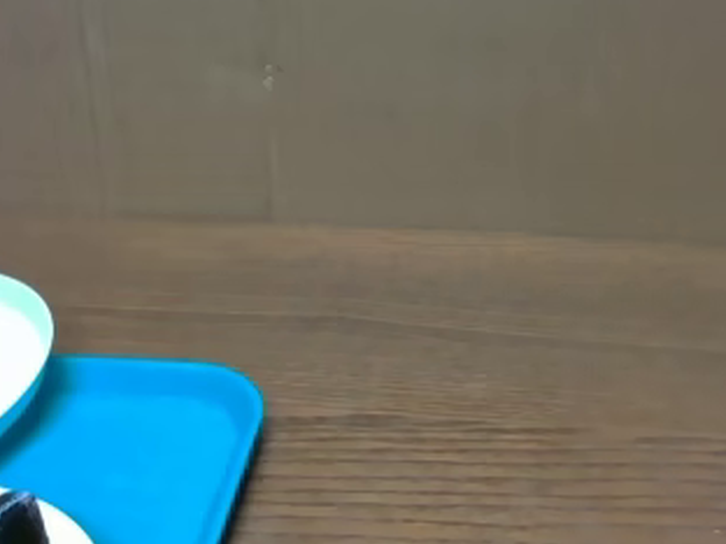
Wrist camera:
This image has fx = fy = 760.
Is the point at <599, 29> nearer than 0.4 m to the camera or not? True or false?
false
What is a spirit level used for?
It is used to check whether a surface is perfectly horizontal or vertical.
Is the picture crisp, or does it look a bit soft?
It looks a bit soft, with little fine detail.
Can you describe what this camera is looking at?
A brown wood-grain surface fills most of the lower part of the view, with a plain grey-brown surface behind it. At the lower left is a bright blue tray with rounded corners, along with a pale, rounded dish-like object that is cut off by the left edge. Something white and something dark also poke into the bottom left corner.
